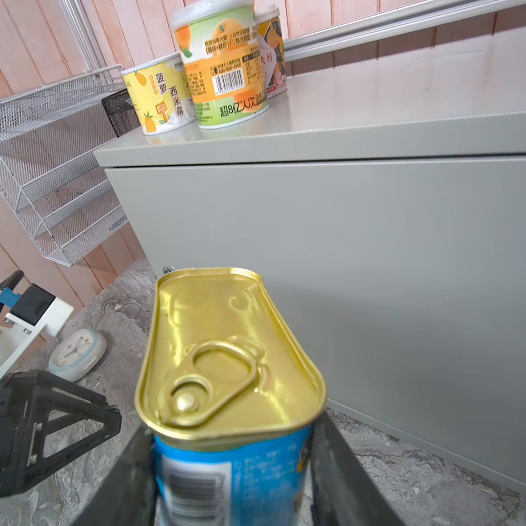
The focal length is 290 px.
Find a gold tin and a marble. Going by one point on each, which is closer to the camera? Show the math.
Gold tin: pixel (232, 386), depth ≈ 8.2 cm
Marble: pixel (433, 492), depth ≈ 31.0 cm
Depths: 8.2 < 31.0
Answer: gold tin
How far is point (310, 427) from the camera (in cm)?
7.5
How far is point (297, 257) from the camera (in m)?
0.276
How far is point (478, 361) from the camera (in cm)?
23.2
